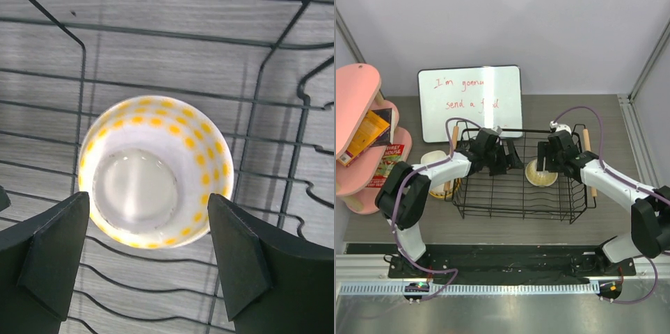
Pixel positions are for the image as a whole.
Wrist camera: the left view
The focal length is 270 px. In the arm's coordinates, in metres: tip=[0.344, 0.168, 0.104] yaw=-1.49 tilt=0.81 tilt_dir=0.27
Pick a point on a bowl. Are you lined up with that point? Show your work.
Bowl: at (154, 170)
Where the gripper would land if it went straight down: (151, 195)
Offset right in the image ~ 0.001 m
Offset up in the image ~ 0.015 m
Image right, in the arm's axes = (cos(yaw), sin(yaw)) = (cos(-1.49), sin(-1.49)) = (0.081, -0.997)
Image up, in the arm's axes = (-sin(yaw), cos(yaw)) = (0.997, 0.081)
Move = offset right * image right + offset up * image up = 0.001 * (0.081, -0.997) + 0.015 * (0.997, 0.081) = (0.015, 0.000) m
Goal = tip + move = (0.344, 0.168) + (0.015, 0.000) = (0.359, 0.168) m
Length of the move = sqrt(0.015**2 + 0.000**2) = 0.015 m
Lined up (within 0.02 m)? 0.015 < 0.02, so yes
